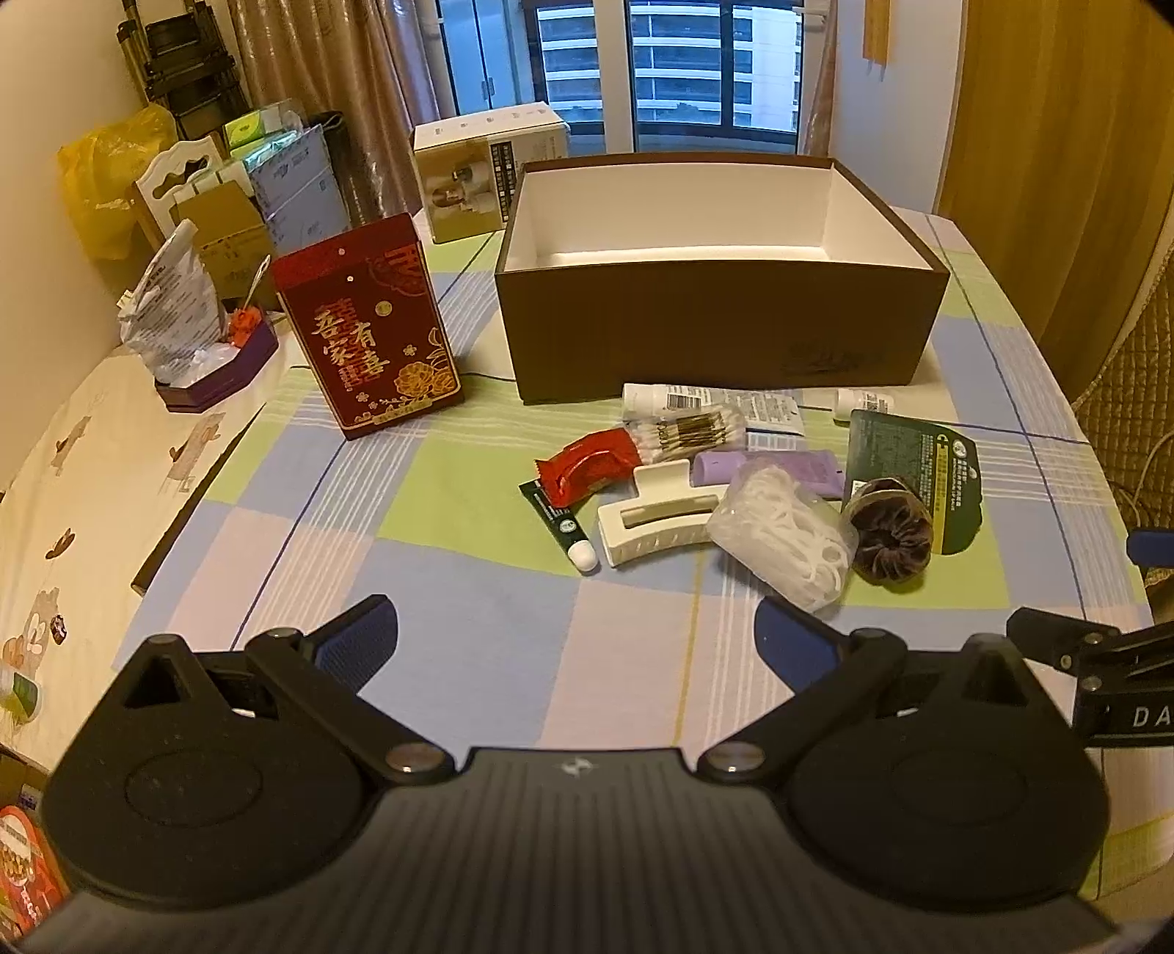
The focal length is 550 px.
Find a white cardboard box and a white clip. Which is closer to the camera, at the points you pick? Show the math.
White cardboard box: pixel (470, 160), depth ≈ 58.0 cm
White clip: pixel (666, 514), depth ≈ 36.0 cm
Compare the depths: 36.0 < 58.0
Closer: white clip
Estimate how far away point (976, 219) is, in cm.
65.0
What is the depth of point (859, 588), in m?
0.323
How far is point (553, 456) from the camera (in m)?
0.418
